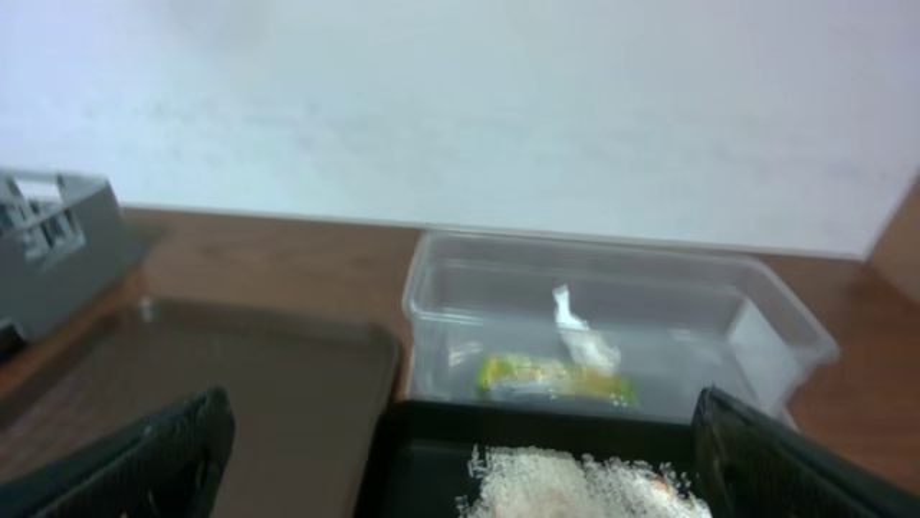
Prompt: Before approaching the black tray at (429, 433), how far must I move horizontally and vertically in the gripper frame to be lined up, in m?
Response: left by 0.022m; down by 0.203m

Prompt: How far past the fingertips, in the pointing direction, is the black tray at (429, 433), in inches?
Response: 7.9in

